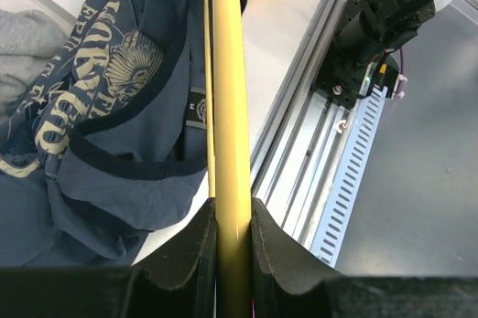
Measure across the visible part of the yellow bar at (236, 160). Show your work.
Physical span ≈ 1.1 cm
Edge pixels: (216, 161), (249, 160)
Span in the image = √((249 − 216)² + (161 − 160)²) = 33 px
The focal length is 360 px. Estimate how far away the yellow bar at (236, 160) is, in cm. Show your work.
Depth = focal length × physical span ÷ span in the image = 360 × 1.1 ÷ 33 = 12.0 cm
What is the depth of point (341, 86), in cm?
51.2
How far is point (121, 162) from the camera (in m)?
0.29
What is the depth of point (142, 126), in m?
0.33
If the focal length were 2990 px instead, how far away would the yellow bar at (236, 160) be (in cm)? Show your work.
Depth = focal length × physical span ÷ span in the image = 2990 × 1.1 ÷ 33 = 99.7 cm
